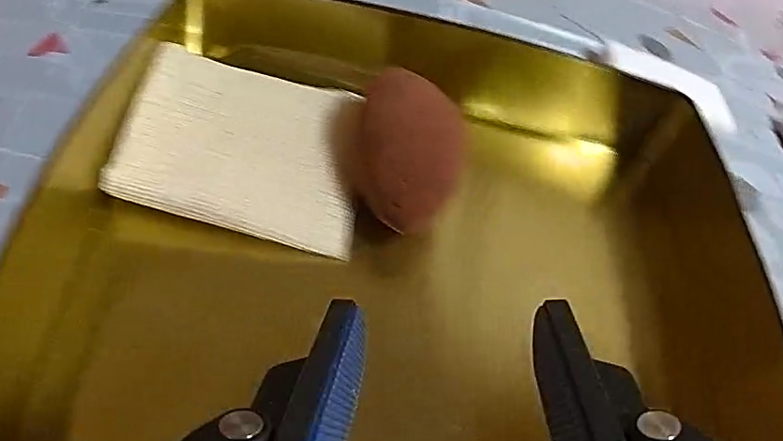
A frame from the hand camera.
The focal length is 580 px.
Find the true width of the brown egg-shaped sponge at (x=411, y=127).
roughly 4.6 centimetres
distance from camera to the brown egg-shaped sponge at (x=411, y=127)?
roughly 22.7 centimetres
